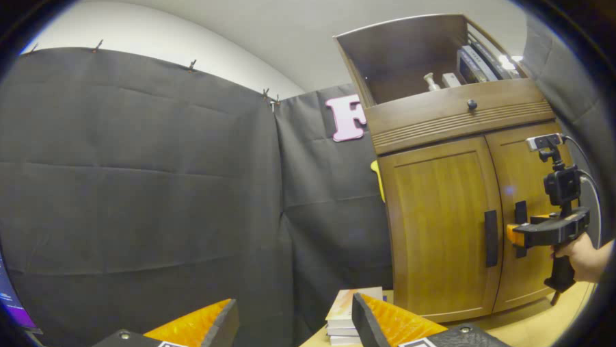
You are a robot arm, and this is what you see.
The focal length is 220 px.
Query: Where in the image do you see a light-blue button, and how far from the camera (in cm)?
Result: No light-blue button visible
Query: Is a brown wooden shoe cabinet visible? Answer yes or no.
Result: Yes
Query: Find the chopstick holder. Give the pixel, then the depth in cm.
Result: Not visible
